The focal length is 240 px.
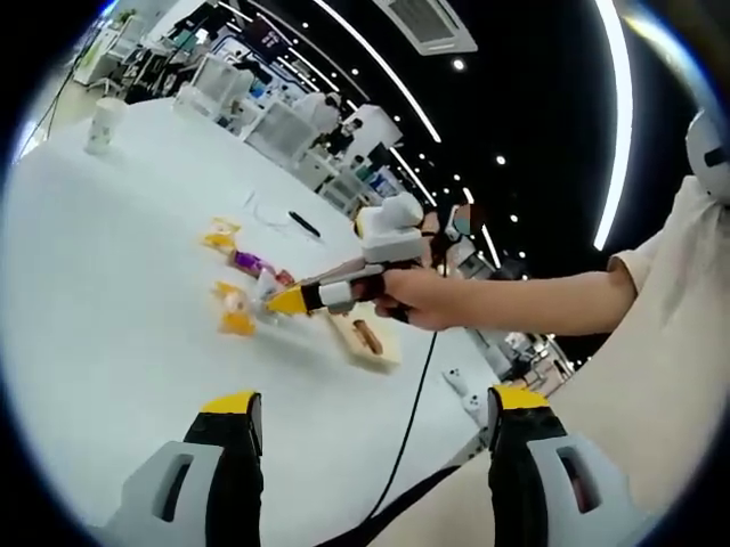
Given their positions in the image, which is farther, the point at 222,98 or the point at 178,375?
the point at 222,98

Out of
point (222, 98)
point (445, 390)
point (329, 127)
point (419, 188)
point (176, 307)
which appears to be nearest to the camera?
point (176, 307)

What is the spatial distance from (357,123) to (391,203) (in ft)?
13.894

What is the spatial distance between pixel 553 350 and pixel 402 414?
6121 mm

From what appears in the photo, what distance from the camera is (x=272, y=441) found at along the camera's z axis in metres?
0.189

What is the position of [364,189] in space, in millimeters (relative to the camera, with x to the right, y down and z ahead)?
(-90, -1291, 3315)

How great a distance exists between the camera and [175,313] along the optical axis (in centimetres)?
19.6

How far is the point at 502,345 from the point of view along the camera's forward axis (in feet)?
15.748

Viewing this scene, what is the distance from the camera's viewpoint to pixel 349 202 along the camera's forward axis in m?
3.324

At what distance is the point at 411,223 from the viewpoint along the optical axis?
264mm

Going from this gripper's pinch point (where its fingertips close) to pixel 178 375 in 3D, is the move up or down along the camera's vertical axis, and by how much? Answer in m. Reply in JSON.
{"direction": "down", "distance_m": 0.039}

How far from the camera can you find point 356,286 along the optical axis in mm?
253

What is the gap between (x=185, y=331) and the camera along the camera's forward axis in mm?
196

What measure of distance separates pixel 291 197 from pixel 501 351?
5.410m

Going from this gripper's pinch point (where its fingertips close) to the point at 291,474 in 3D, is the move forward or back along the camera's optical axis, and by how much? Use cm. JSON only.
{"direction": "forward", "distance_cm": 4.8}

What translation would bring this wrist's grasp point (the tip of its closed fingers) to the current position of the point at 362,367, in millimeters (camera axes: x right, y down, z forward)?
(-13, 110, 295)

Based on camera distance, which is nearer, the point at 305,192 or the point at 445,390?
the point at 445,390

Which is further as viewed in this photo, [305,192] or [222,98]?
[222,98]

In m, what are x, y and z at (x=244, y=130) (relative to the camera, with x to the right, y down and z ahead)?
(-0.898, -1.062, 1.310)

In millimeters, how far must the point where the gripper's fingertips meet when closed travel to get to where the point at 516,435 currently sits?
84

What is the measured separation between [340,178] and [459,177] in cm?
308.4

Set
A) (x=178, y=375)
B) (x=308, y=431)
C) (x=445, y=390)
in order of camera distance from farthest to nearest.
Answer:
(x=445, y=390), (x=308, y=431), (x=178, y=375)

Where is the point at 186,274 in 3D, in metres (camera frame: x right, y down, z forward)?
(-0.233, -0.007, 0.242)

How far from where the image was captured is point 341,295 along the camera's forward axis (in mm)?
249

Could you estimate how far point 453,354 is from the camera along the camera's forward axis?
1000mm

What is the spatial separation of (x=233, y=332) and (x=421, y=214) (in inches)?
10.41

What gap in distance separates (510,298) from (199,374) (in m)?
0.343
